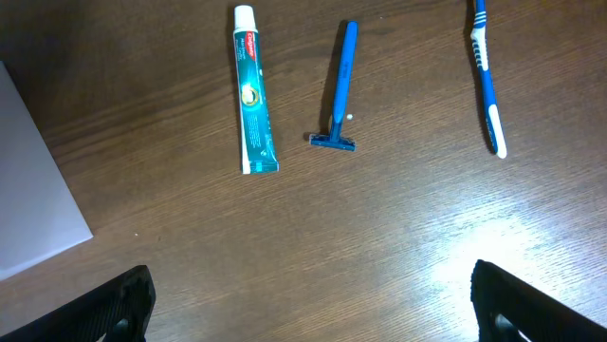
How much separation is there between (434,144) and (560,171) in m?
0.120

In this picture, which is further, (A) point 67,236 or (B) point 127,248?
(B) point 127,248

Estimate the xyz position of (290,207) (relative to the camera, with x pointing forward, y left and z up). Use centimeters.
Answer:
(29.5, 1.0, -3.6)

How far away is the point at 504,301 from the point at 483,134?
0.250 metres

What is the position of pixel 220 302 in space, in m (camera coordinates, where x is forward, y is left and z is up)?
(0.303, 0.079, -0.131)

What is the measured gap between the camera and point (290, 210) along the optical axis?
0.968 ft

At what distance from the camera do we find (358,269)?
0.297 meters

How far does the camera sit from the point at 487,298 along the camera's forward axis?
0.084 meters

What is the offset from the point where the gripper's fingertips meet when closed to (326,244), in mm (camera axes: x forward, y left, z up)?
(201, -25, -37)

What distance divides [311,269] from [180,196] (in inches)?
5.71

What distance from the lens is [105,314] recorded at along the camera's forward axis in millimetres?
72

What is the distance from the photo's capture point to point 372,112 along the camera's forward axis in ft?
0.943

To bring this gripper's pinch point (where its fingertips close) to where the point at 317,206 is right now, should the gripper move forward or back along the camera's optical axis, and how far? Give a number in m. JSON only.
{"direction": "forward", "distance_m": 0.199}

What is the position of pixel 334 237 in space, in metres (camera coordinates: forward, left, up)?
(0.295, -0.032, -0.064)

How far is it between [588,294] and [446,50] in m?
0.268

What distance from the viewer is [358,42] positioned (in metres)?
0.284

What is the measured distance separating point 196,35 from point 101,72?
0.100 meters

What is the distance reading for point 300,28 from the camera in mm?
285

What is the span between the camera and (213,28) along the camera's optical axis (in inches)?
11.32

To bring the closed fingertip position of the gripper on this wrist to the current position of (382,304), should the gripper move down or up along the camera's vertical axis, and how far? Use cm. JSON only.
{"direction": "down", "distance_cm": 9.6}

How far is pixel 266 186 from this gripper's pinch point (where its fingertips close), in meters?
0.203

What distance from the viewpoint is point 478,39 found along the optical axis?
0.890 feet

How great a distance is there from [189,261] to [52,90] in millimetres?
212
